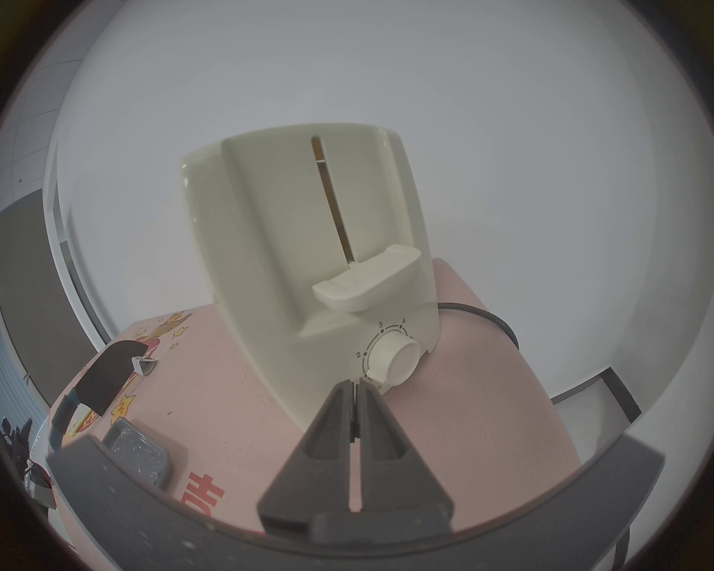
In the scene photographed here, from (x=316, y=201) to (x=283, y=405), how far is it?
0.094m

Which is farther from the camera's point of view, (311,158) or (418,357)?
(418,357)

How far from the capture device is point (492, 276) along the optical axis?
0.315 meters

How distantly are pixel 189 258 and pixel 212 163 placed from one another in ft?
1.449

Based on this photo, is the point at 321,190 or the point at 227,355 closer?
the point at 321,190

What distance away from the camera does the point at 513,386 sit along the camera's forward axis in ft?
0.310

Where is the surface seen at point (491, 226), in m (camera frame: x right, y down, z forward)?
(0.228, -0.098, 0.281)

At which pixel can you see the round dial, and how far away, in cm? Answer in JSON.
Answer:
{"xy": [392, 359], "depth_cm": 8.9}

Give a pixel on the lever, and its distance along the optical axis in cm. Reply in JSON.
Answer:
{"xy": [366, 277], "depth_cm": 7.3}

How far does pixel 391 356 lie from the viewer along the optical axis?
0.295ft

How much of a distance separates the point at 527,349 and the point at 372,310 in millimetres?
529

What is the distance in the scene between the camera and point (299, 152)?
0.067 meters

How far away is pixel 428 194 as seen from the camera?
27.3 centimetres

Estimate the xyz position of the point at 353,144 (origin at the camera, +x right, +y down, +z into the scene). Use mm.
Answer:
(-2, -65, 79)

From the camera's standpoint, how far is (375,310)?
9.3 centimetres

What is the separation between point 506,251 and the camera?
29.3 centimetres

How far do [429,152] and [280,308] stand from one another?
0.999ft

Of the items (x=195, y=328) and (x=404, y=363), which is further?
(x=195, y=328)

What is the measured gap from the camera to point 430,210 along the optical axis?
0.284 meters
